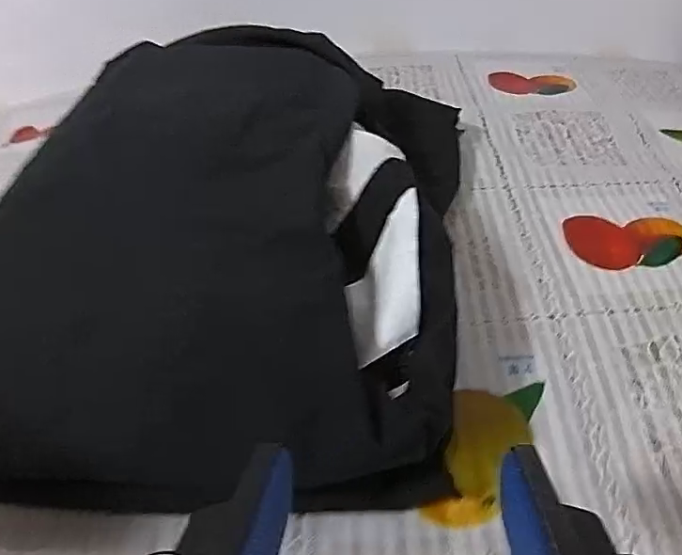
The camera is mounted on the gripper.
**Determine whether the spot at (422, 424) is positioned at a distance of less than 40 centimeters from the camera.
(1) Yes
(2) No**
(1) Yes

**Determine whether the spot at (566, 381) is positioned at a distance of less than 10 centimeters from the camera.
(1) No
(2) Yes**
(1) No

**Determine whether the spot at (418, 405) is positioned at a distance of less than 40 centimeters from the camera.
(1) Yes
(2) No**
(1) Yes

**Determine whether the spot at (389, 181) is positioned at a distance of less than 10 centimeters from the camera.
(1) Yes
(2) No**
(2) No

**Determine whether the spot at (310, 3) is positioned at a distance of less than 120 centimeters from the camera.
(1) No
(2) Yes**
(2) Yes

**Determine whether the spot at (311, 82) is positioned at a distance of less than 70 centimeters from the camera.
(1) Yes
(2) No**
(1) Yes

